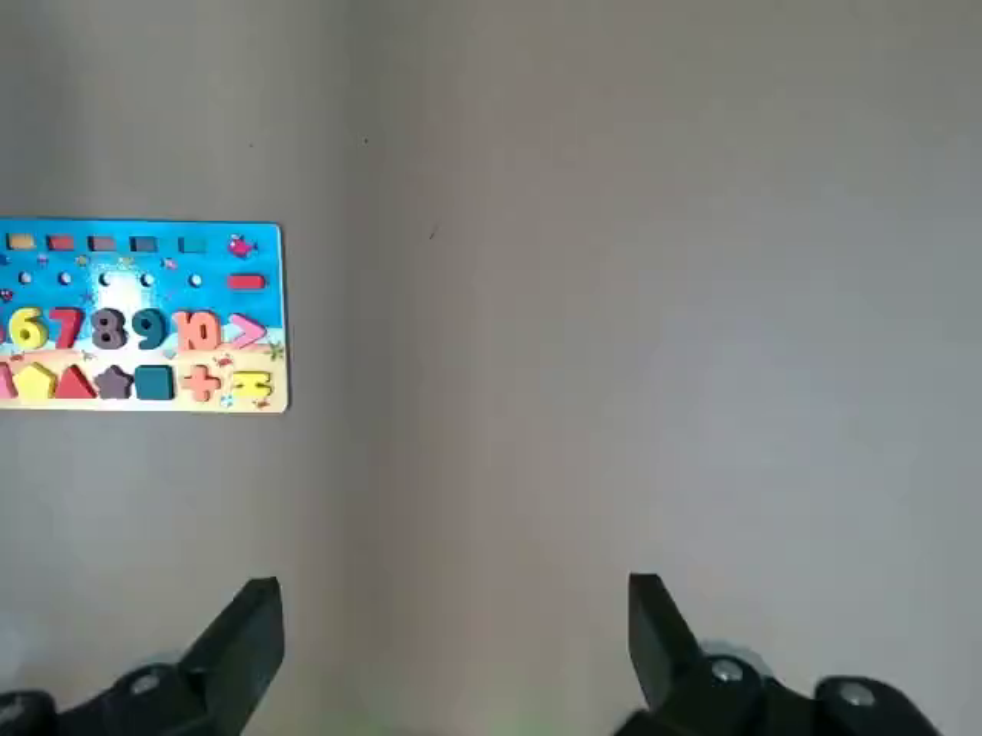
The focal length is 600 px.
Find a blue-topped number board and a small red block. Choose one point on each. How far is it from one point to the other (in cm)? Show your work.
Blue-topped number board: pixel (131, 315), depth: about 55.1 cm
Small red block: pixel (72, 387), depth: about 56.3 cm
Offset across the image: about 9.3 cm
Depth offset = 56.3 - 55.1 = 1.2 cm
Distance = sqrt(offset across the image^2 + depth offset^2) = sqrt(9.3^2 + 1.2^2) = 9.4 cm
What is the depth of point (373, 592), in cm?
60.6
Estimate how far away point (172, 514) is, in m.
0.591
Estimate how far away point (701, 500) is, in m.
0.589
